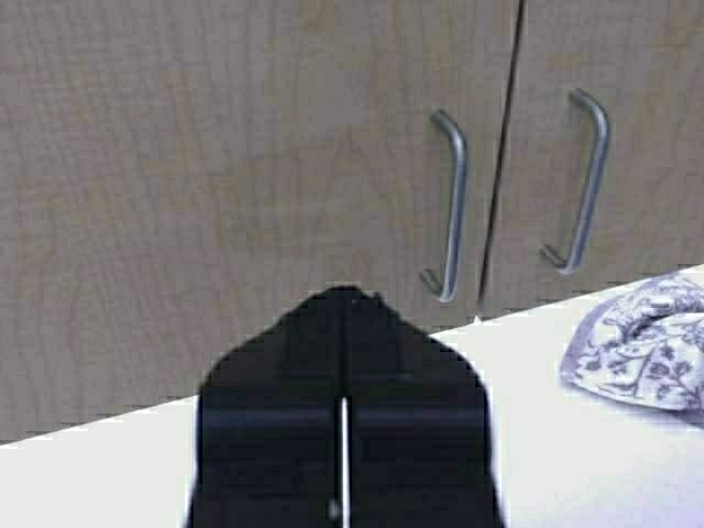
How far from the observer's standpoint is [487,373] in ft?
2.582

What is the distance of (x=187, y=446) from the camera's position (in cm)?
71.3
